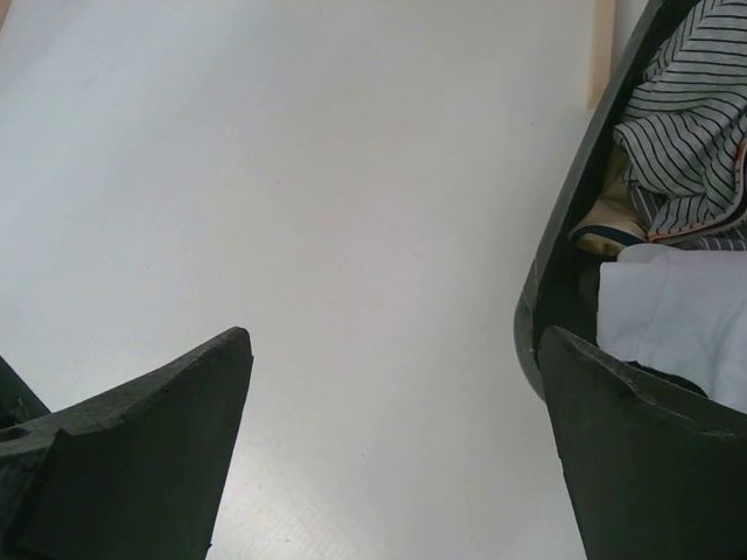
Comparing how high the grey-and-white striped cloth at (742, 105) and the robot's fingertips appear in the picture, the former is higher.
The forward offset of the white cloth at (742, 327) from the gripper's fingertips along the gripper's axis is 52 mm.
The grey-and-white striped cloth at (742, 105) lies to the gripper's right.
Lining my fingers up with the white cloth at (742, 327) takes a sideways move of 167 mm to the right.
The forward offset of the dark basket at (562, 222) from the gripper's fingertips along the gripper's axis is 141 mm.
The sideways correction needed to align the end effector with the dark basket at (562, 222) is 101 mm to the right.
